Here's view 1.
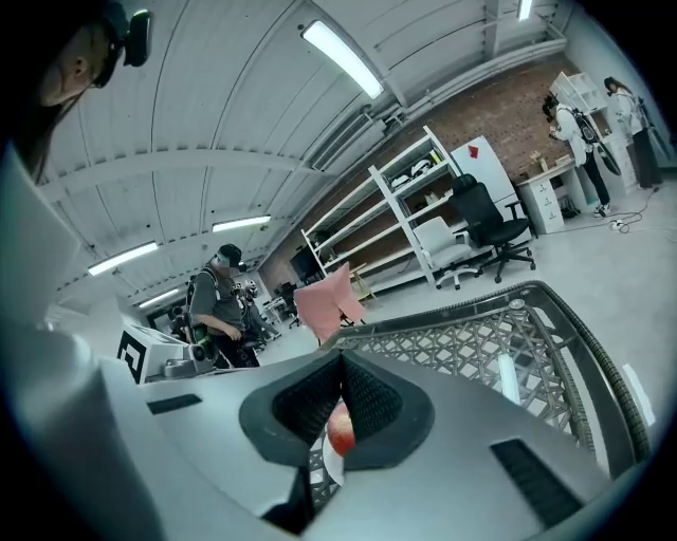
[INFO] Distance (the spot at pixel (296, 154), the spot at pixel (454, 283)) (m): 3.08
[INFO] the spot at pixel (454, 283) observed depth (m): 1.77
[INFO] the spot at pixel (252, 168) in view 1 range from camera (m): 2.05
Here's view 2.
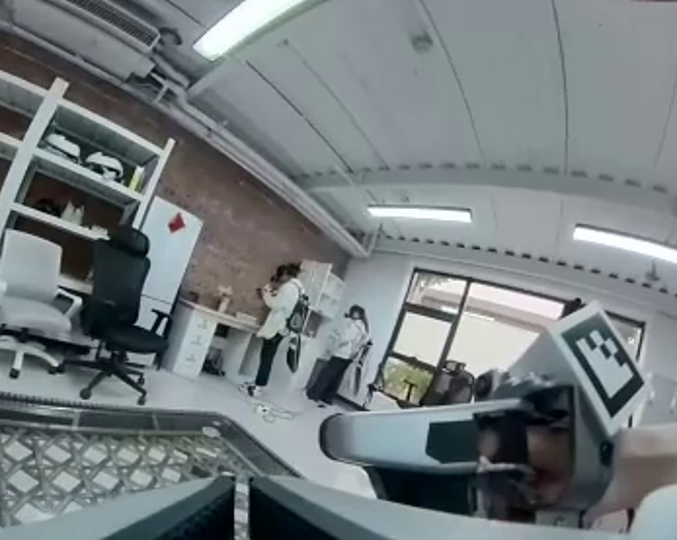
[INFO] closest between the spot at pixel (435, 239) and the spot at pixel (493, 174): spot at pixel (493, 174)
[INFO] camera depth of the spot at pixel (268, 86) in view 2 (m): 2.63
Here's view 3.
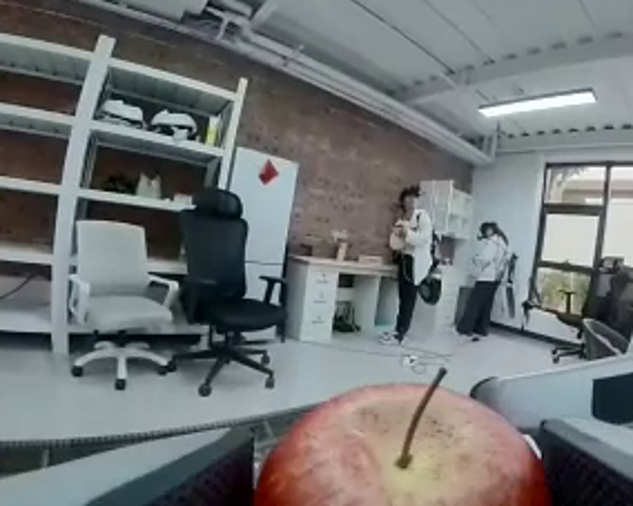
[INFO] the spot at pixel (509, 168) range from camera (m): 4.48
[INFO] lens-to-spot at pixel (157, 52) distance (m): 2.62
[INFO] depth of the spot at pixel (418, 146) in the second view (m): 2.95
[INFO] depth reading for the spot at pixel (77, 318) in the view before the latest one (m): 1.46
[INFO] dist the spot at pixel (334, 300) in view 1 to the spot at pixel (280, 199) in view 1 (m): 2.90
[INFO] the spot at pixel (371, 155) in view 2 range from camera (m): 3.31
